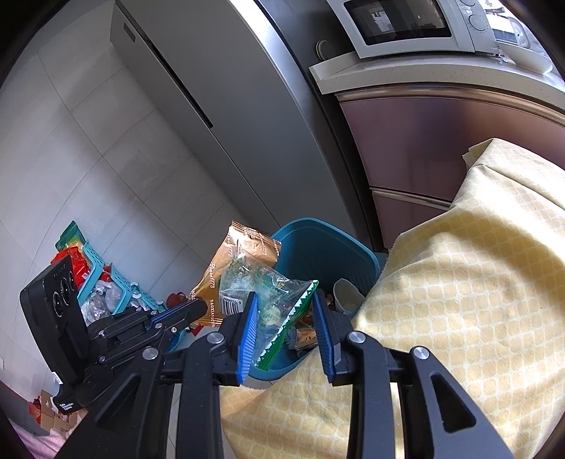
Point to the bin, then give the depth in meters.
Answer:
(318, 247), 0.341 meters

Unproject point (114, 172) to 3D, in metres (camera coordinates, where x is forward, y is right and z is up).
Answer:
(0.888, -0.949, 0.404)

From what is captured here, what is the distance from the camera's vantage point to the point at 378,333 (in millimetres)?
127

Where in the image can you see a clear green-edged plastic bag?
(279, 300)

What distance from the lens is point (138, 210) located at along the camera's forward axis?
3.446ft

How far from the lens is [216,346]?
7.2 cm

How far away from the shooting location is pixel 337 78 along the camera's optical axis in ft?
1.30

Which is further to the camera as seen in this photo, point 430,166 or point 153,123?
point 153,123

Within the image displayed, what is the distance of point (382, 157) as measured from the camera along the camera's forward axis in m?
0.53

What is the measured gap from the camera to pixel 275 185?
0.86m

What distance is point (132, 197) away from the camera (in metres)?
1.00

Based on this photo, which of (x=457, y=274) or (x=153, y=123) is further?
(x=153, y=123)

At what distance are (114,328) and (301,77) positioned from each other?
24.05 inches

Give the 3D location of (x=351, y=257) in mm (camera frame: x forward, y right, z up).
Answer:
(277, 89, -17)

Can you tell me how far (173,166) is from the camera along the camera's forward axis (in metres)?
1.11

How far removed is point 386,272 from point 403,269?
3.6 cm

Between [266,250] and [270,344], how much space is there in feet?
0.41

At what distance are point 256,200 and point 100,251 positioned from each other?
980 mm

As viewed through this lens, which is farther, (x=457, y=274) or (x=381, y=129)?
(x=381, y=129)
